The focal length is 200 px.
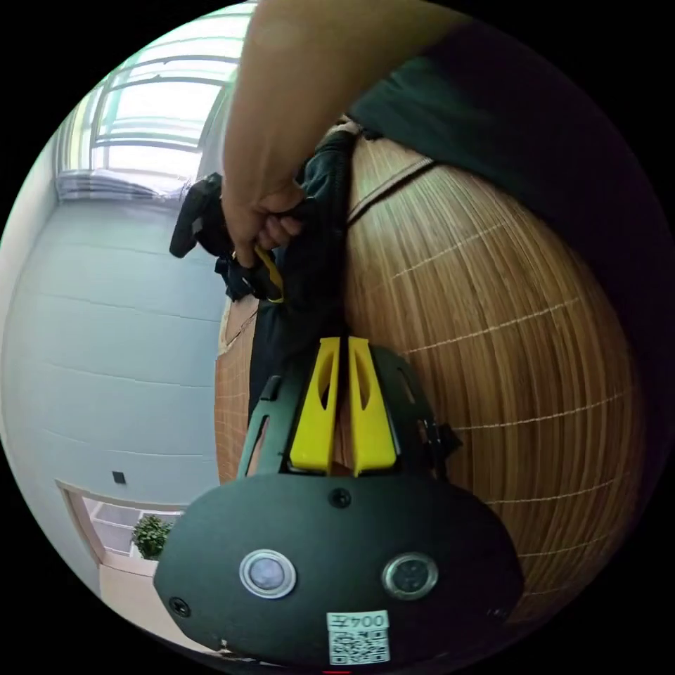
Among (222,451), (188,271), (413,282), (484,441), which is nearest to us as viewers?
(484,441)

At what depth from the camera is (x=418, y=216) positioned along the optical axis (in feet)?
0.58

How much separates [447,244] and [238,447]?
0.90 metres

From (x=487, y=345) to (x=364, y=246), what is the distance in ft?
0.62

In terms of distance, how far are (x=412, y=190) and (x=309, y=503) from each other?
0.28 metres

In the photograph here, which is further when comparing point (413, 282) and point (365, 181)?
point (365, 181)

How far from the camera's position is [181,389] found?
4.532ft

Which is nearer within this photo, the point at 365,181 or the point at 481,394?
the point at 481,394

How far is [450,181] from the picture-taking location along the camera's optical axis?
14.7 cm

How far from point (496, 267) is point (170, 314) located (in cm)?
217.7

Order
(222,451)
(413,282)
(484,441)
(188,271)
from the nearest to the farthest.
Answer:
(484,441) < (413,282) < (222,451) < (188,271)

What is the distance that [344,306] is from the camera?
0.26 meters

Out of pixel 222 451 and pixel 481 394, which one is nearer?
pixel 481 394

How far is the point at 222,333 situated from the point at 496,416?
1.28 metres

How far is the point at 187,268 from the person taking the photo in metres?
1.58

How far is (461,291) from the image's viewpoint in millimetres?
144

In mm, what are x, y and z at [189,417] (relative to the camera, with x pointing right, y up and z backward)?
(-1339, -643, -1367)

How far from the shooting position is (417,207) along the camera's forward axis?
179 millimetres

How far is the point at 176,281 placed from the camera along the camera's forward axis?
149.6 cm

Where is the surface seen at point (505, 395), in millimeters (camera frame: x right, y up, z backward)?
(117, -37, -111)

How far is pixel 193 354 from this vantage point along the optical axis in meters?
1.52

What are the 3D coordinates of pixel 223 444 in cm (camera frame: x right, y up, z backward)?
(-64.4, -54.3, -88.4)

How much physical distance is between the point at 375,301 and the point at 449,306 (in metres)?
0.09
